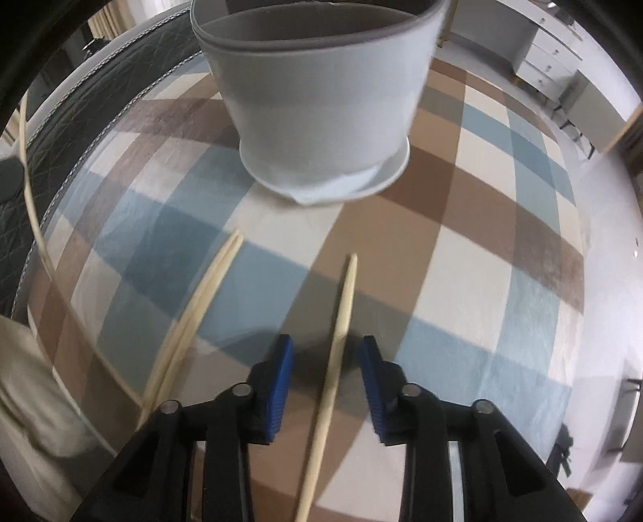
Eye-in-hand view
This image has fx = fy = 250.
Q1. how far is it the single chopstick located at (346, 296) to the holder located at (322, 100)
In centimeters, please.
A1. I get 9.7 cm.

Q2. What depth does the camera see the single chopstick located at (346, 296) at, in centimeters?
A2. Maybe 13.3 cm.

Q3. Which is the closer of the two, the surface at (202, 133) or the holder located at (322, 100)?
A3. The holder located at (322, 100), by the look of it.

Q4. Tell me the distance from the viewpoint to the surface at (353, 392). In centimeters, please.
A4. I'd estimate 12.0 cm.

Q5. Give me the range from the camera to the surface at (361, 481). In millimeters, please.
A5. It's roughly 105 mm from the lens.

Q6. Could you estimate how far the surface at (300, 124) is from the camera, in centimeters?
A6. That's 9.0 cm.

